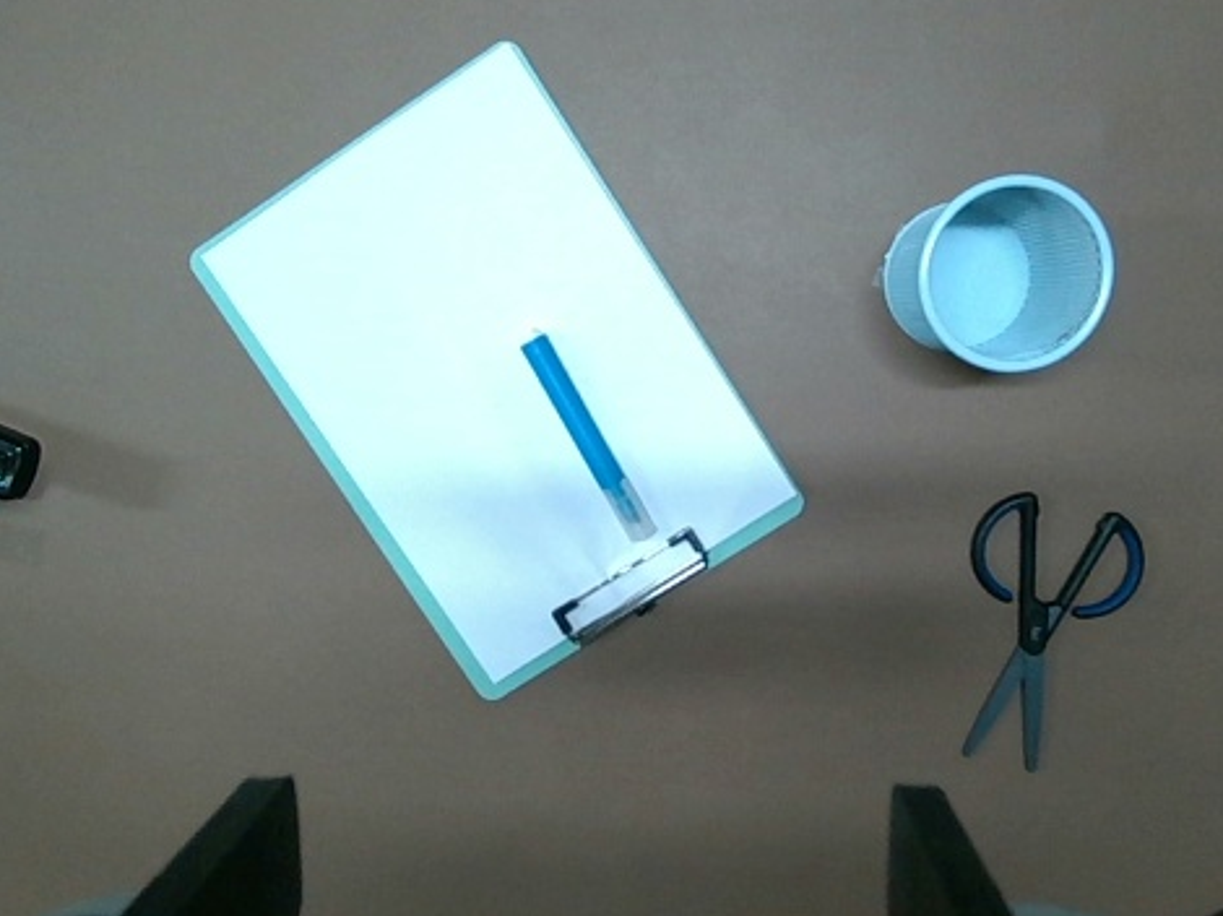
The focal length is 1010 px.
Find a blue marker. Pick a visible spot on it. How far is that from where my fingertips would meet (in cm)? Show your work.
Where the fingertips would meet: pixel (603, 810), depth ≈ 16.4 cm
Blue marker: pixel (550, 373), depth ≈ 55.6 cm
Ahead = object depth − fingertip depth = 55.6 − 16.4 = 39.2 cm
Right of the fingertips ≈ -5.5 cm
Down from the fingertips ≈ -9.9 cm
Straight-line distance = √(ahead² + right² + down²) = √(39.2² + (-5.5)² + (-9.9)²) = 40.8 cm
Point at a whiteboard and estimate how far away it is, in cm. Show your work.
Location: (383, 290)
Opposite edges: (348, 146), (625, 562)
Size in the image = √((625 − 348)² + (562 − 146)²) = 500 px
Actual size ≈ 28.1 cm
Distance = focal length × actual size / size in the image = 1010 × 28.1 / 500 = 56.8 cm
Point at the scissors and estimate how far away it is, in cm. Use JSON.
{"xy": [1036, 615], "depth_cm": 57.6}
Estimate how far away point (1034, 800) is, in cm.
59.3
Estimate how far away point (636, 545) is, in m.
0.58
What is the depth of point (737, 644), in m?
0.59
